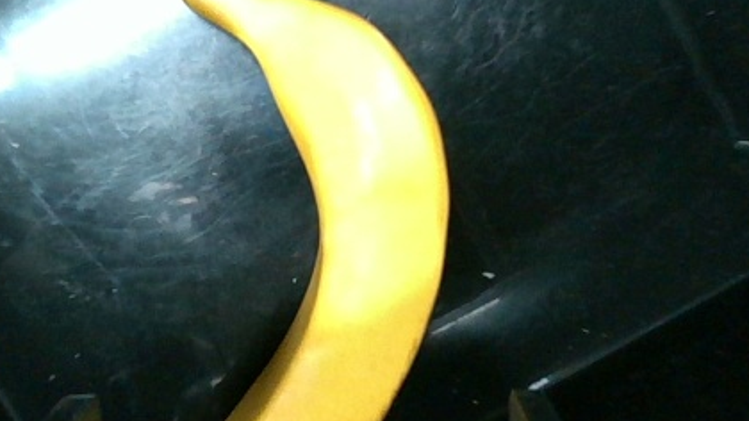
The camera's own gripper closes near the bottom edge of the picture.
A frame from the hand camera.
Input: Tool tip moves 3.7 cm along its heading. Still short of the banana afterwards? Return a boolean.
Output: False
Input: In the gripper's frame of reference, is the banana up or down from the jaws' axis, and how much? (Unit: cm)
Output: Up: 7.2 cm
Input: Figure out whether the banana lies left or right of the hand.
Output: Right
